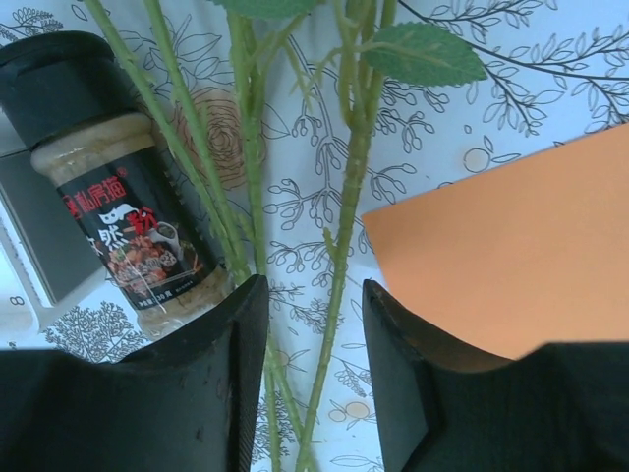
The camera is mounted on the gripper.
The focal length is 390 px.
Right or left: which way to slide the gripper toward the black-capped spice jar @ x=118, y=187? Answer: Left
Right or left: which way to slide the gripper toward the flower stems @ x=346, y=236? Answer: Right
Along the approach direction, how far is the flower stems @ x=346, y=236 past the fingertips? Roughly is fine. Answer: 19mm
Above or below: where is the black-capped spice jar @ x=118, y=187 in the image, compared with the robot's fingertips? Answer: Above
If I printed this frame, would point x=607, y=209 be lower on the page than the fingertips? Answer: No
